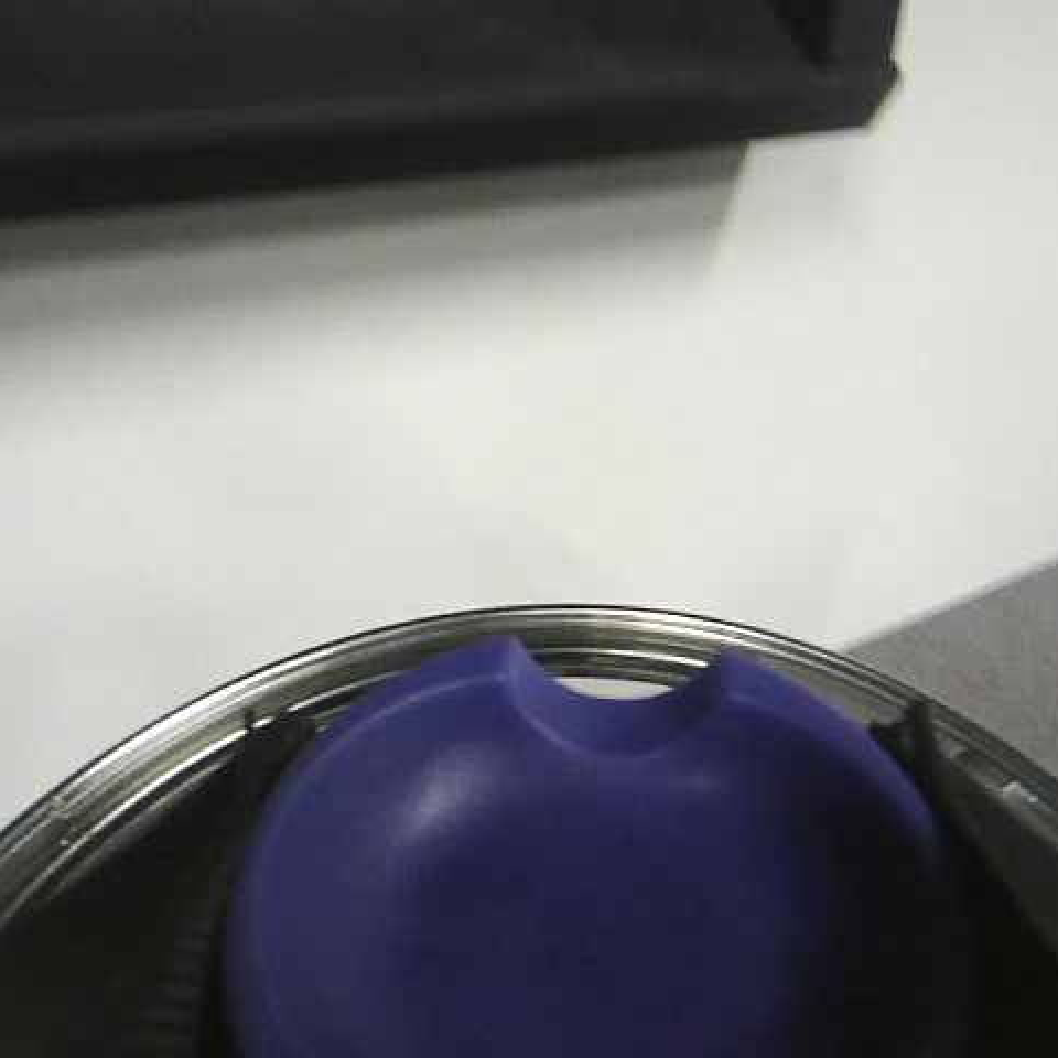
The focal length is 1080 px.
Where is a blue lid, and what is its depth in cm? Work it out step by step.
Pixel: (505, 865)
Edge pixels: (250, 848), (944, 848)
Size in the image = 944 - 250 = 694 px
Real size: about 5.1 cm
Depth = focal length * real size / size in the image = 1080 * 5.1 / 694 = 7.9 cm
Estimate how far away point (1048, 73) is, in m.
0.513
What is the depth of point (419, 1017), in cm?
7.6
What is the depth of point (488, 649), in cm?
9.3
